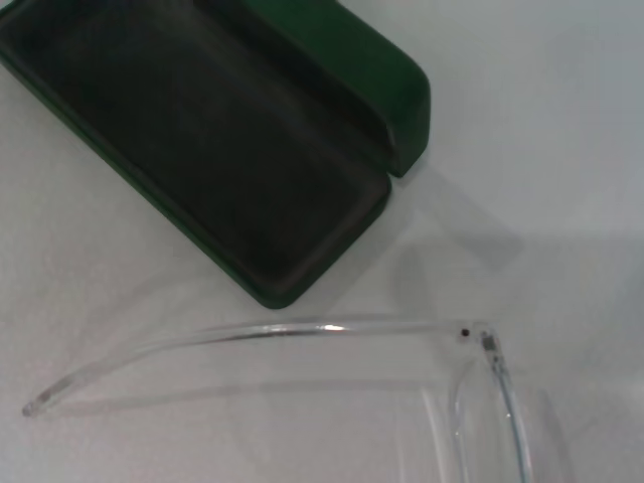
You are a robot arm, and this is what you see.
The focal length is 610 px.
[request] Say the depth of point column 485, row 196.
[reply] Approximately 25.0 cm
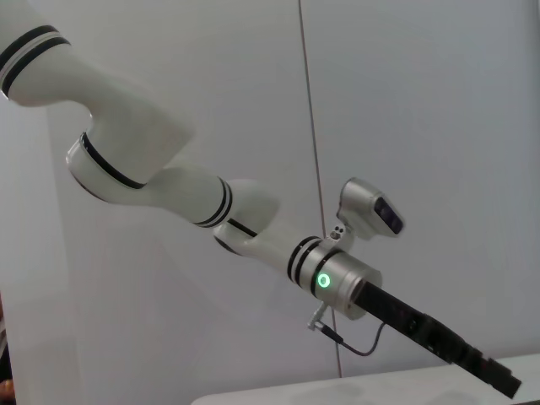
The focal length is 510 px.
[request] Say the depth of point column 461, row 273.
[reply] Approximately 76.6 cm
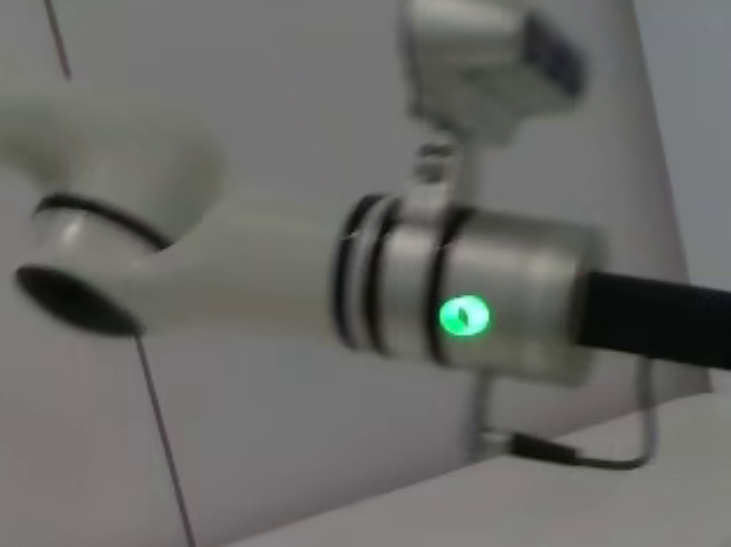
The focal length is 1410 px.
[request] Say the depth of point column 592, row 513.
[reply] Approximately 76.8 cm
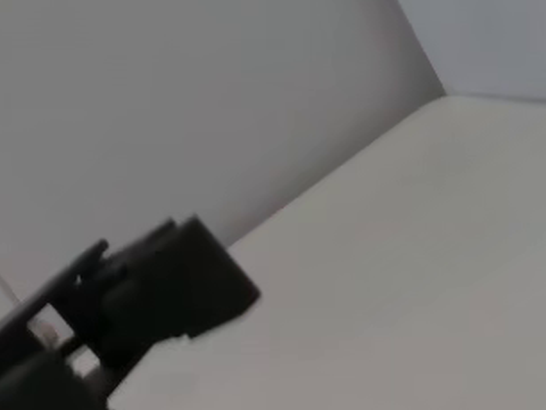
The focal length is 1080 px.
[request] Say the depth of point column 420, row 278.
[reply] Approximately 65.2 cm
